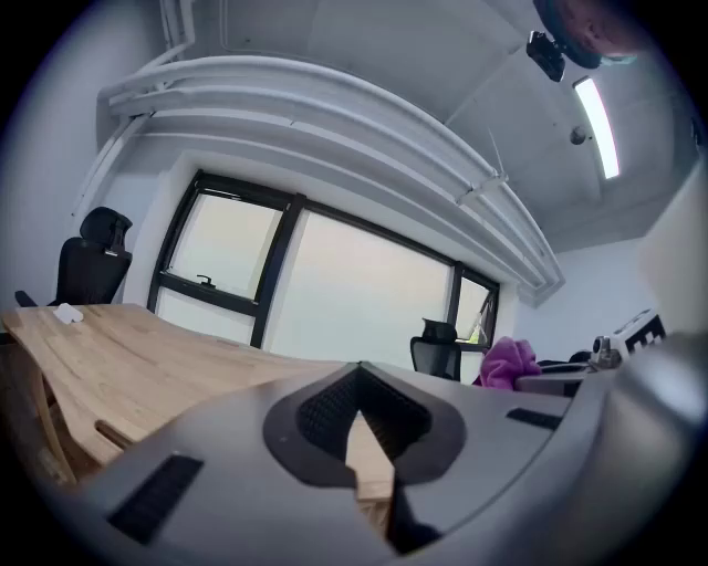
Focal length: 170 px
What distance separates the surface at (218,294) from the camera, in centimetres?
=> ~92.2 centimetres
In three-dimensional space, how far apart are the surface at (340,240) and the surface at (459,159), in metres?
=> ~0.976 metres
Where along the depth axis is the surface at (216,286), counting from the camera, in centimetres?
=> ~96.3 centimetres
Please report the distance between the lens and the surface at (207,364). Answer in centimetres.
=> ~41.6 centimetres
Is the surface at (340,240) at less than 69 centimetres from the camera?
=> no
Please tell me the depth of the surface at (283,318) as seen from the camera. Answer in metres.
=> ~1.116 metres
